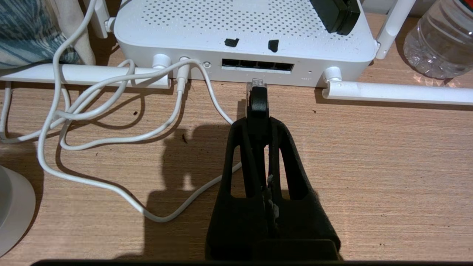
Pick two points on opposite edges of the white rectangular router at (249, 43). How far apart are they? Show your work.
Actual span ~ 19.4 cm
Opposite edges: (119, 43), (377, 43)
Span in pixels = 377 - 119 = 258 px
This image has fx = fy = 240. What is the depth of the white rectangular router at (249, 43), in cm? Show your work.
Distance = focal length * actual span / span in pixels = 240 * 19.4 / 258 = 18.0 cm
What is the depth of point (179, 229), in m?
0.145
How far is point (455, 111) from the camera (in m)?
0.206
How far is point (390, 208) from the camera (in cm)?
16.4
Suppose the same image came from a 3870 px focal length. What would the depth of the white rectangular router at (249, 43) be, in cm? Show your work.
Distance = focal length * actual span / span in pixels = 3870 * 19.4 / 258 = 291.0 cm
